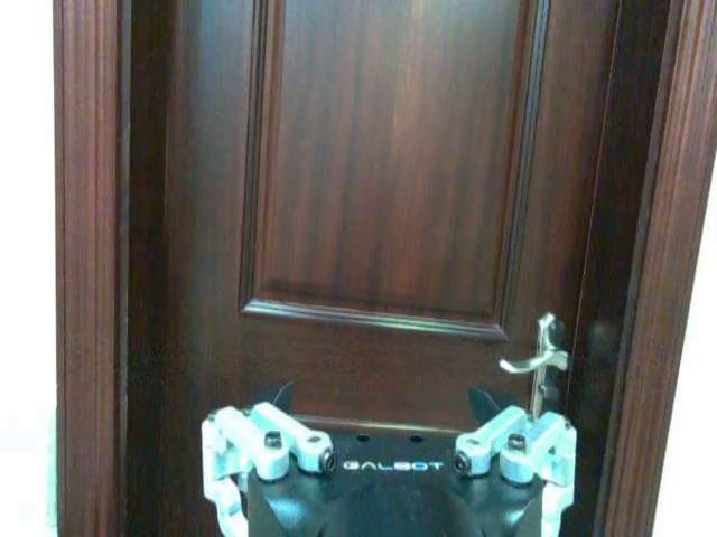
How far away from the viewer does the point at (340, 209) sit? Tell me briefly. Seen from the camera, the point at (340, 209) lies at a depth of 52 cm.
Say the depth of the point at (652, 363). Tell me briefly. The range from the camera to the point at (652, 363) is 50 cm.
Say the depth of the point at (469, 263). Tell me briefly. Looking through the camera, the point at (469, 263) is about 54 cm away.
